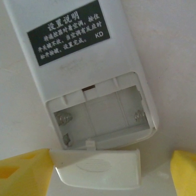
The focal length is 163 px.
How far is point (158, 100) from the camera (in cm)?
9.1
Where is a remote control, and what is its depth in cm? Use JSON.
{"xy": [81, 62], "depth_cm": 7.6}
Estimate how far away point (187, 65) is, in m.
0.09
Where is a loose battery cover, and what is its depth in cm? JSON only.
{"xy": [98, 167], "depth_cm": 8.5}
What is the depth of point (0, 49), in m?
0.10
